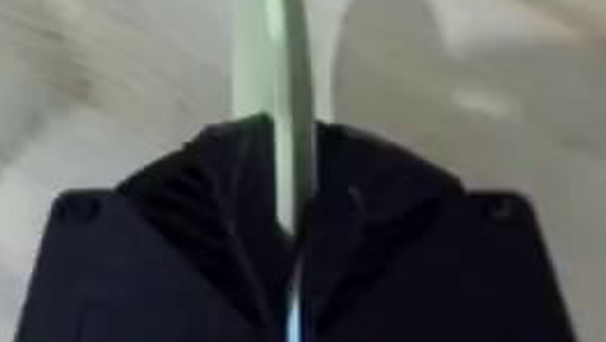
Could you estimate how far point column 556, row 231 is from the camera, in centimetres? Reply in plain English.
From the viewpoint of this photo, point column 556, row 231 is 38.7 cm away.
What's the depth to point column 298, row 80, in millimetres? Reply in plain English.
From the viewpoint of this photo, point column 298, row 80 is 176 mm away.
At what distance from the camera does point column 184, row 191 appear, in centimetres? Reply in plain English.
Looking through the camera, point column 184, row 191 is about 15.7 cm away.
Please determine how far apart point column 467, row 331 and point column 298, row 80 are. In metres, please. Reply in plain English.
Going straight from point column 467, row 331 to point column 298, row 80 covers 0.069 m.
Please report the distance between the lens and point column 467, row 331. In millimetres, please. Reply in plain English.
The camera is separated from point column 467, row 331 by 127 mm.
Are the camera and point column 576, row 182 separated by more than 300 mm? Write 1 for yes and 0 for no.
1
